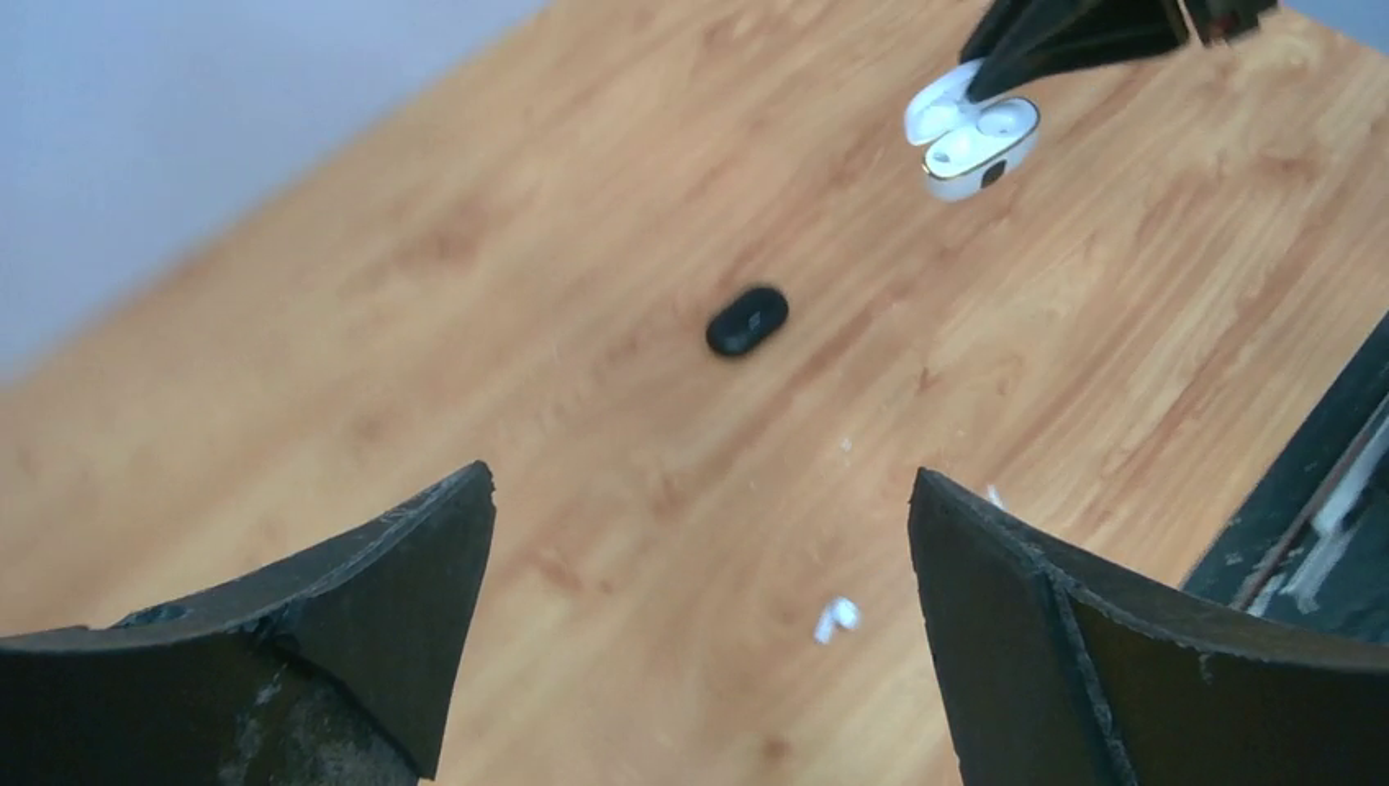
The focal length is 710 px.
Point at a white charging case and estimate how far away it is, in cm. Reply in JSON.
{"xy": [977, 138], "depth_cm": 30.6}
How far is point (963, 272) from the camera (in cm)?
53.2
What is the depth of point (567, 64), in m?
0.630
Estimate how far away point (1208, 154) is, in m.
0.563
